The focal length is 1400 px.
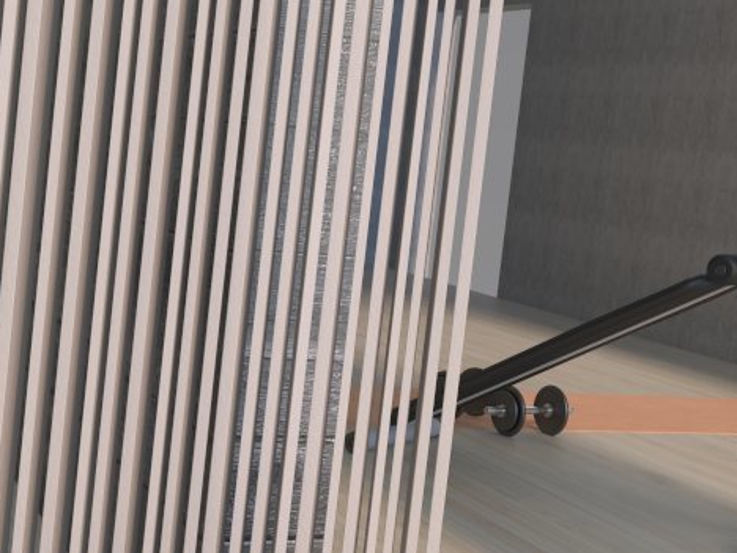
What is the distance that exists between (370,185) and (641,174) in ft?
22.7

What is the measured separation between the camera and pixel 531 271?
30.8ft

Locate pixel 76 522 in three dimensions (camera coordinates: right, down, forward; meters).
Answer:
(-0.32, 0.27, 1.55)

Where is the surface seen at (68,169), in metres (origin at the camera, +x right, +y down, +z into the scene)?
(-0.33, -0.12, 1.54)

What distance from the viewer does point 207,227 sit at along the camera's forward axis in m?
1.59

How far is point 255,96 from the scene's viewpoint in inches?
62.2

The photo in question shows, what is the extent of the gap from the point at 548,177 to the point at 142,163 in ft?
25.8

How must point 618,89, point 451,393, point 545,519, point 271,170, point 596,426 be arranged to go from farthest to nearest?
point 618,89, point 596,426, point 545,519, point 451,393, point 271,170

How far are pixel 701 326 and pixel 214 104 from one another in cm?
655

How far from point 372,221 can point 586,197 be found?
2881mm

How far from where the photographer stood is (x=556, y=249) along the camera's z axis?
9.13m

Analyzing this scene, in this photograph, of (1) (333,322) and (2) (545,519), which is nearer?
(1) (333,322)

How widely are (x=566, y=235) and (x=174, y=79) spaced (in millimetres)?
7651

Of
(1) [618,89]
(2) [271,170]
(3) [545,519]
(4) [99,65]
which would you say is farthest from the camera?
(1) [618,89]

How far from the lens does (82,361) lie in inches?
62.0

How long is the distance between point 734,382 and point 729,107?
5.56ft

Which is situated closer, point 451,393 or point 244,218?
point 244,218

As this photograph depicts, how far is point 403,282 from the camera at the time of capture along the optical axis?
1.69 meters

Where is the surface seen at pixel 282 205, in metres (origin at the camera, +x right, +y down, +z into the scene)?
(-0.13, -0.11, 2.16)

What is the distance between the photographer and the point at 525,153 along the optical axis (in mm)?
9567

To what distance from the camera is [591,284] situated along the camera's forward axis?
876 cm

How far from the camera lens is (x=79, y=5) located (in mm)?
1499

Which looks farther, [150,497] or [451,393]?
[451,393]
